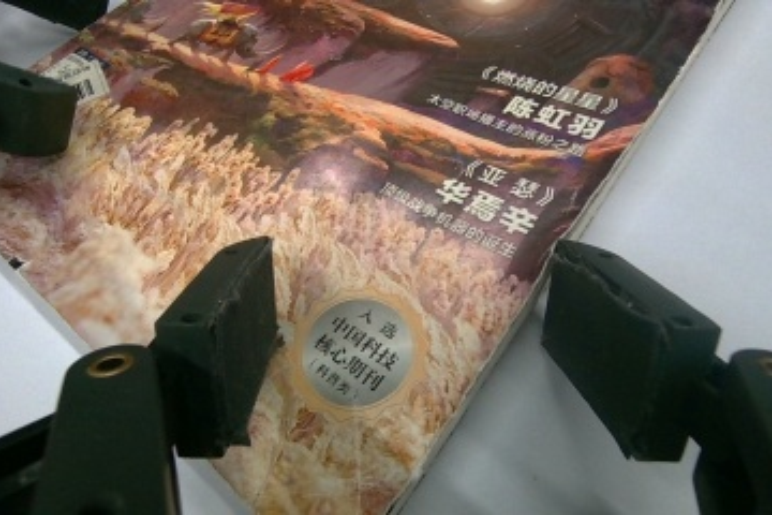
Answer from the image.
The span of the round silver seal from edge to edge is 2.3 cm.
The distance from the camera to the round silver seal comes out to 9.8 cm.
